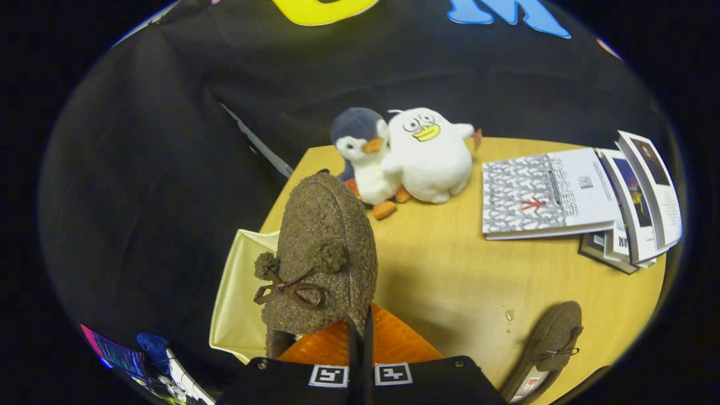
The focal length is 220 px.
The estimated depth of the bench near <462, 271> from the camera is 0.331 meters.
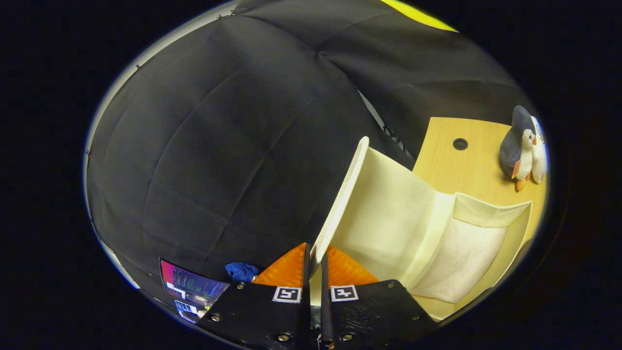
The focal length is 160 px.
The estimated depth of the blue cloth near <242, 271> from the camera is 0.670 meters.
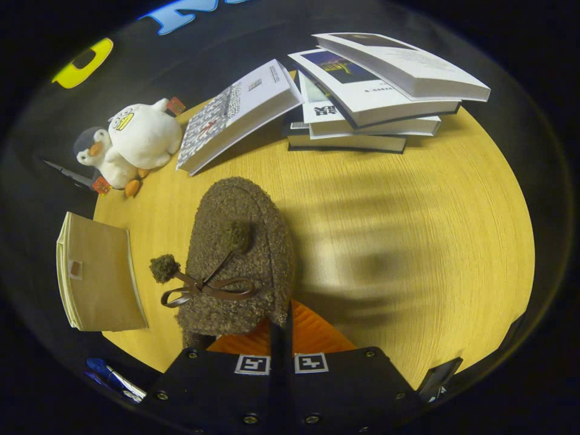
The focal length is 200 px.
The estimated depth of the bottom book near <342, 142> from the camera is 0.248 meters.
